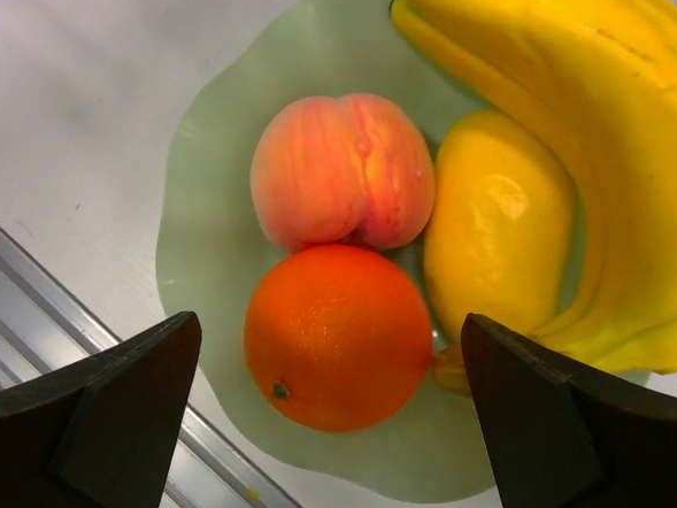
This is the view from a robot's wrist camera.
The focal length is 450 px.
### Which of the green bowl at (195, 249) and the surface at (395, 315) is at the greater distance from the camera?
The green bowl at (195, 249).

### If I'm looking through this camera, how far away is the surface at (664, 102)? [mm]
126 millimeters.

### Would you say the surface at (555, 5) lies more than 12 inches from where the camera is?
No.

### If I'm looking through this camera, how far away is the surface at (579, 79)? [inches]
5.4 inches.

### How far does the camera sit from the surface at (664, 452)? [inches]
2.2 inches.

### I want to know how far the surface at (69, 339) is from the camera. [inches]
10.0 inches.

